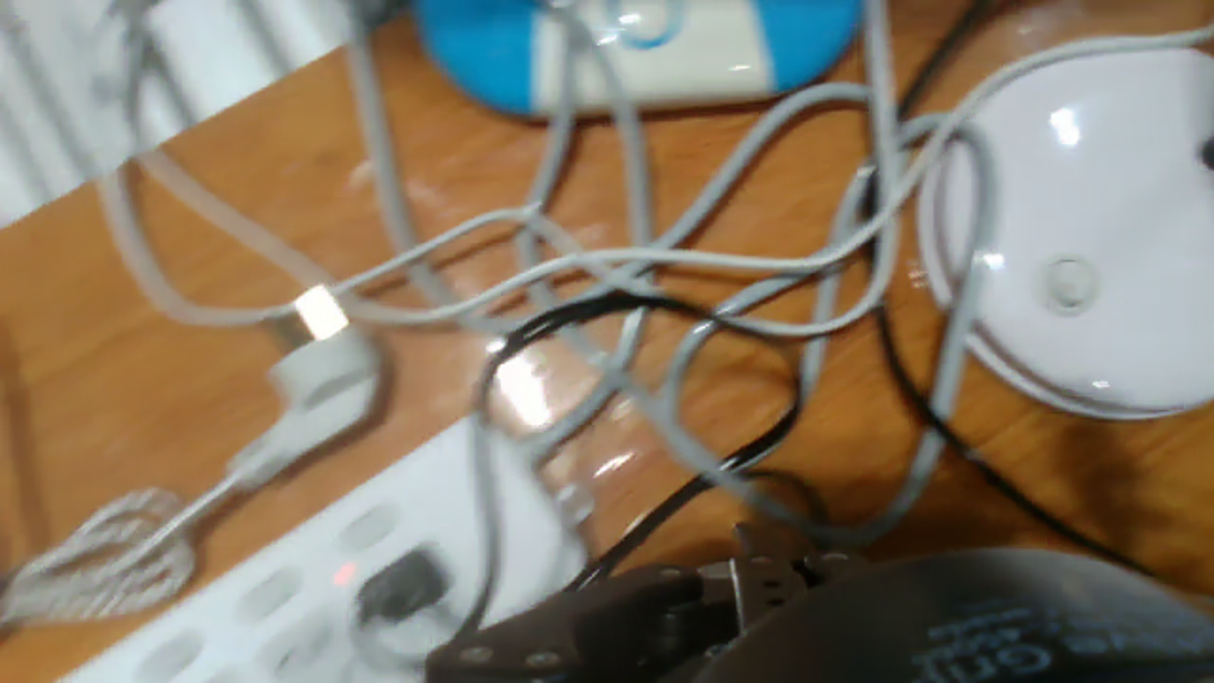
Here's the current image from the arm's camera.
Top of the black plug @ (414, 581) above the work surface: 35 millimetres
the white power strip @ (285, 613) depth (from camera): 300 millimetres
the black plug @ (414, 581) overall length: 33 millimetres
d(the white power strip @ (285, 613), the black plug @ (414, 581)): 48 millimetres
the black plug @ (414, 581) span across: 19 millimetres
